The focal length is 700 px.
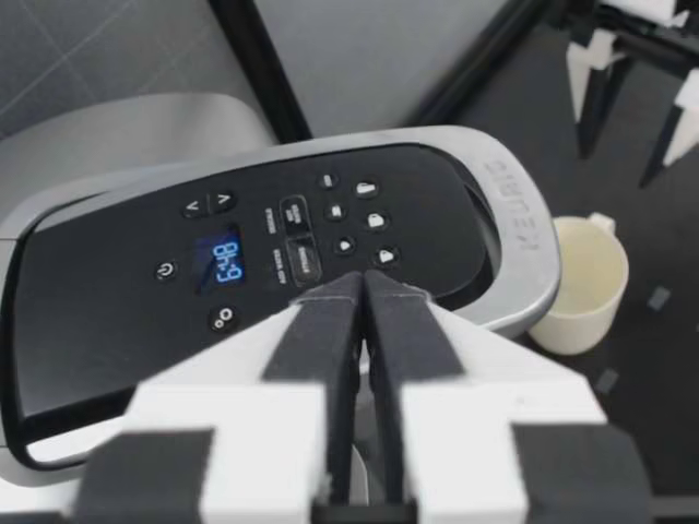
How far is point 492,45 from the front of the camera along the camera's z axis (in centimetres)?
65.4

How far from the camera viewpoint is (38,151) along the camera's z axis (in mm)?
299

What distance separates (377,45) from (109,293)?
0.357 m

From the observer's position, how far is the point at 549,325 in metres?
0.458

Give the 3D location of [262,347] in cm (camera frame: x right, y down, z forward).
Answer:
(-1.3, 1.0, 8.0)

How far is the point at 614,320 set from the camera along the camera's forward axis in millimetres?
510

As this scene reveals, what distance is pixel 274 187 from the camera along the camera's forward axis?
26.0 centimetres

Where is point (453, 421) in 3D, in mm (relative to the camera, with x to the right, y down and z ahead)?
(7, 15, 62)

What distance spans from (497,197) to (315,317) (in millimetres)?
173

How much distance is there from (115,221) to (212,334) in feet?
0.220

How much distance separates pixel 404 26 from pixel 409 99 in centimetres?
7.1

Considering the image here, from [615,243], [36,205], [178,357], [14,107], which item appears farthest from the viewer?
[615,243]

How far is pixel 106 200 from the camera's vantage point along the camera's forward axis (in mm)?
272

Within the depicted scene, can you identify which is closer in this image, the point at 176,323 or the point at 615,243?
the point at 176,323

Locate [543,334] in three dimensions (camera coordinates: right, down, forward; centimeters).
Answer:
(11.8, 5.3, 48.0)

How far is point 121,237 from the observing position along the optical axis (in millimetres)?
256

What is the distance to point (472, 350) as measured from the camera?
7.9 centimetres

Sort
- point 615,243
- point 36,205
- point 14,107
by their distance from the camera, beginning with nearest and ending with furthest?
point 36,205, point 14,107, point 615,243

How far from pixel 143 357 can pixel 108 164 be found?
0.098 metres

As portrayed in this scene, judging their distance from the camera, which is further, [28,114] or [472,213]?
[28,114]

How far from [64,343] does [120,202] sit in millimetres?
59

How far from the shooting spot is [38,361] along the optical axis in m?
0.235

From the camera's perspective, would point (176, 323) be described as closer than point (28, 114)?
Yes
